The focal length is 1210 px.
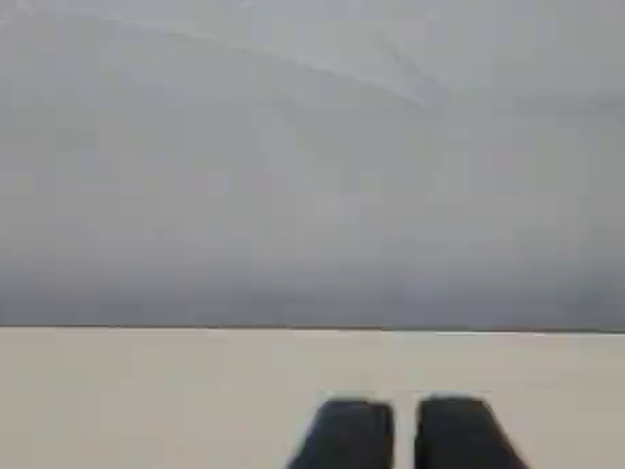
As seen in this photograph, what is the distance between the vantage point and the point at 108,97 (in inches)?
26.76

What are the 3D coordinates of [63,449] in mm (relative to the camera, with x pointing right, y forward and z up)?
(-114, 570, -99)

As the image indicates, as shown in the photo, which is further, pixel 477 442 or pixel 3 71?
pixel 3 71

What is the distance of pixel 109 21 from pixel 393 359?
0.239 m

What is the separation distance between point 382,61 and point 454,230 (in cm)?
10.8

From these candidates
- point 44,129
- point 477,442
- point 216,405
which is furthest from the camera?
point 44,129

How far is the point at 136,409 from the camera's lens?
0.605m

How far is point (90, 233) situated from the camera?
2.327ft

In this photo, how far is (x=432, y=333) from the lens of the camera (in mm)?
694

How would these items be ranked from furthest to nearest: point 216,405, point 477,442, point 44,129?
point 44,129
point 216,405
point 477,442

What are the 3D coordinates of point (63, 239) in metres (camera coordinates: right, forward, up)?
(-0.143, 0.711, -0.003)

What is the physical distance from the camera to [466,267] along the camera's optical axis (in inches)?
27.85

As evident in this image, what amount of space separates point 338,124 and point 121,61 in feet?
0.406

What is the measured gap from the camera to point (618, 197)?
684 mm

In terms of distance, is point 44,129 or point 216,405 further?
point 44,129

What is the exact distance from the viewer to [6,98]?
68.2cm

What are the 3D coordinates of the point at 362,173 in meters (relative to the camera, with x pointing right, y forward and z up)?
(0.028, 0.689, 0.035)

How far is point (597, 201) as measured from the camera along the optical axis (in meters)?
0.687

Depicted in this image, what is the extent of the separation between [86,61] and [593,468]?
34.5cm

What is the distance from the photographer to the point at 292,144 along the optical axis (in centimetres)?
68.5

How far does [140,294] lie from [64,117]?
0.113 metres

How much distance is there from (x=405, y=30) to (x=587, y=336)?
0.203 m
